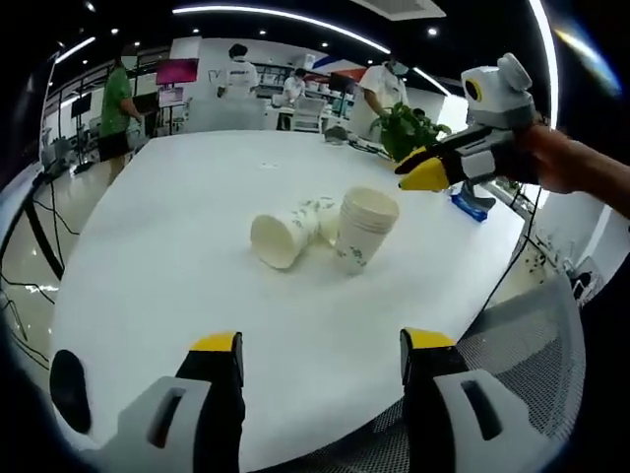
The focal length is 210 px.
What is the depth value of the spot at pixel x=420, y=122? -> 67.1 cm.
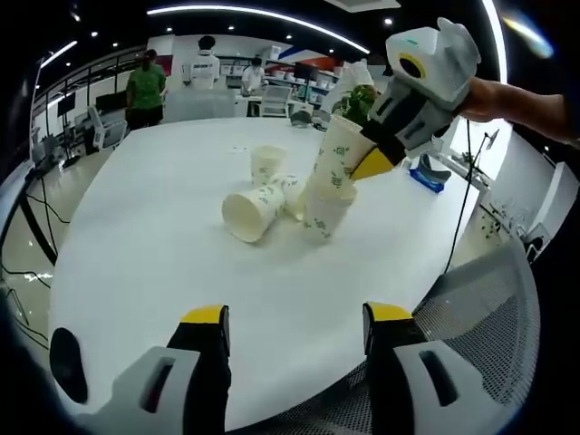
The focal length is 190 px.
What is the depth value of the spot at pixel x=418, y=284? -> 26.0 cm.
